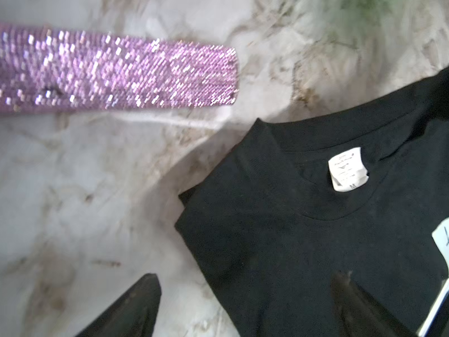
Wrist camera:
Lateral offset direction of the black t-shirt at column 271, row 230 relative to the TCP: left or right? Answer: Looks like right.
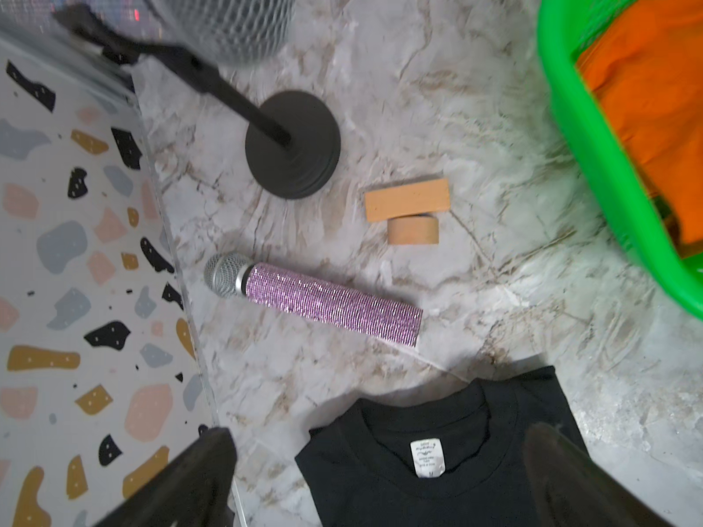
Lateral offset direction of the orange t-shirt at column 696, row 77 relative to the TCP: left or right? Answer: Looks like right.
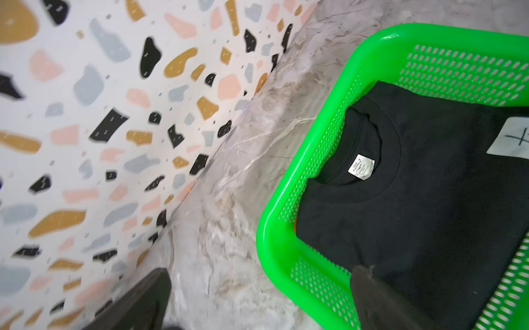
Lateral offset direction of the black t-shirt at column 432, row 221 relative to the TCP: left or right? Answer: Looks like right.
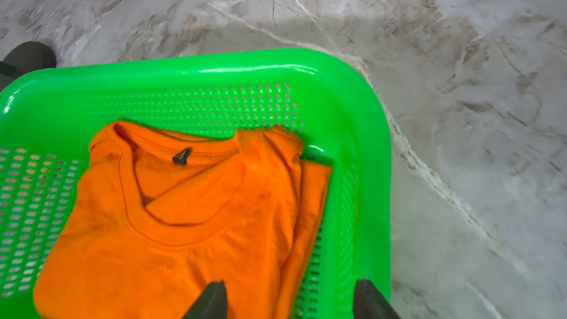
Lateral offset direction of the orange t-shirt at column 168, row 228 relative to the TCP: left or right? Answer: Looks like left.
